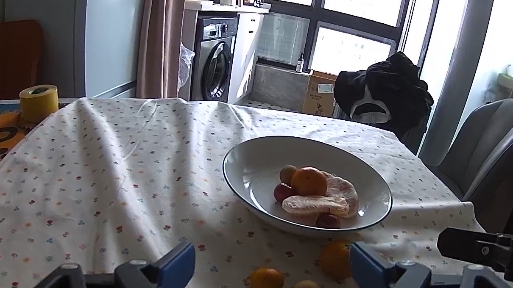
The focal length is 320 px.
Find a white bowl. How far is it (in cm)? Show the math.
Position in the image: (252, 165)
Edge pixels: (222, 169), (391, 205)
Span in the image = √((391 − 222)² + (205 − 169)²) = 173 px
Actual span ≈ 20.1 cm
Distance from the camera = focal length × actual span ÷ span in the image = 320 × 20.1 ÷ 173 = 37.2 cm
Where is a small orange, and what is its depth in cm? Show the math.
Position in the image: (266, 280)
Edge pixels: (249, 281), (283, 281)
Span in the image = 283 − 249 = 34 px
Actual span ≈ 2.9 cm
Distance from the camera = focal length × actual span ÷ span in the image = 320 × 2.9 ÷ 34 = 27.3 cm
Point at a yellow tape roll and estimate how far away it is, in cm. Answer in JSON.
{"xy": [38, 100], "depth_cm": 44.2}
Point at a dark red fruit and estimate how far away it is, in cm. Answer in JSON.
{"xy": [282, 190], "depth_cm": 36.2}
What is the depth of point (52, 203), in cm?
29.1
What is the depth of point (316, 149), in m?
0.457
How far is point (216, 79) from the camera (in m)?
2.031
